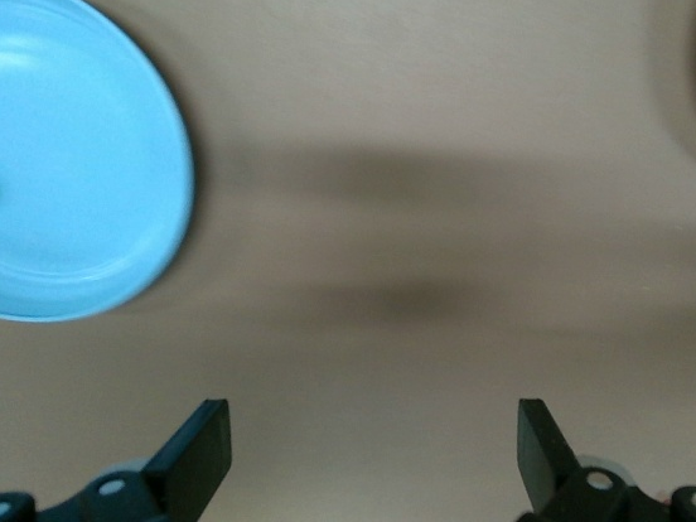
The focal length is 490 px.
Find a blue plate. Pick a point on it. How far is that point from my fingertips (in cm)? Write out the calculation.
Where the fingertips would meet: at (375, 409), depth ≈ 16.4 cm
Blue plate: at (95, 156), depth ≈ 29.1 cm
Forward = object depth − fingertip depth = 29.1 − 16.4 = 12.7 cm
Right of the fingertips ≈ -17.6 cm
Down from the fingertips ≈ -10.3 cm
Distance = √(forward² + right² + down²) = √(12.7² + (-17.6)² + (-10.3)²) = 24.0 cm
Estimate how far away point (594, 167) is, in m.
0.31
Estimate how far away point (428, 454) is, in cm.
36.8
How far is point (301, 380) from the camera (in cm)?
34.6
